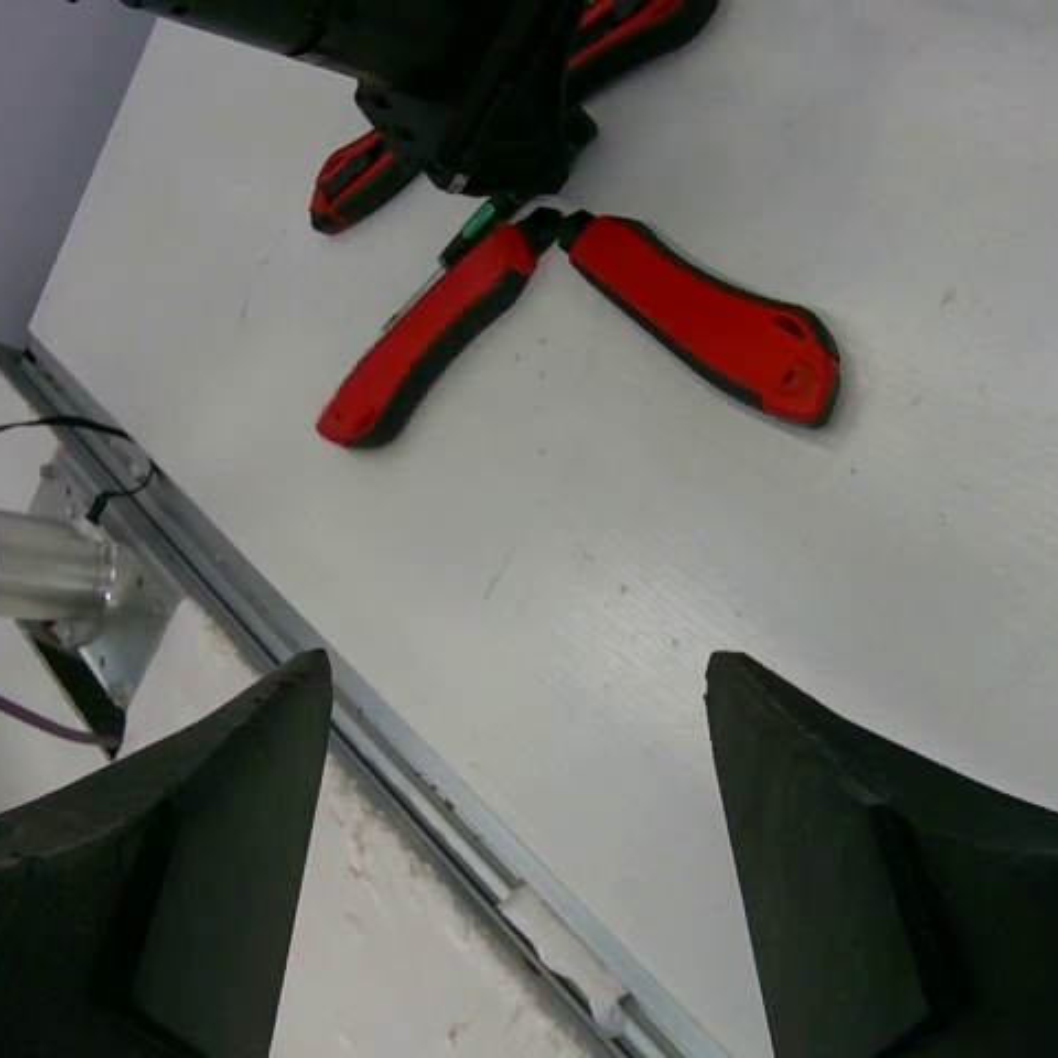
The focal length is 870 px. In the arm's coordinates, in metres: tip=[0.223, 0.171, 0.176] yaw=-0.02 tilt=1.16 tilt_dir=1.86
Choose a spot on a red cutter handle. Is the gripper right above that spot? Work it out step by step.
Red cutter handle: at (763, 351)
Spot straight below the gripper: (827, 695)
Offset right in the image: about -0.006 m
Offset up in the image: about 0.122 m
Image right, in the arm's axes = (cos(yaw), sin(yaw)) = (cos(-0.02), sin(-0.02)) = (1.000, -0.020)
Image up, in the arm's axes = (-sin(yaw), cos(yaw)) = (0.020, 1.000)
Move = offset right * image right + offset up * image up = -0.006 * (1.000, -0.020) + 0.122 * (0.020, 1.000) = (-0.004, 0.122) m
New position = tip + move = (0.223, 0.171) + (-0.004, 0.122) = (0.219, 0.293) m
Length of the move = sqrt((-0.004)^2 + 0.122^2) = 0.122 m
Lined up (within 0.02 m)? 0.122 >= 0.02, so no
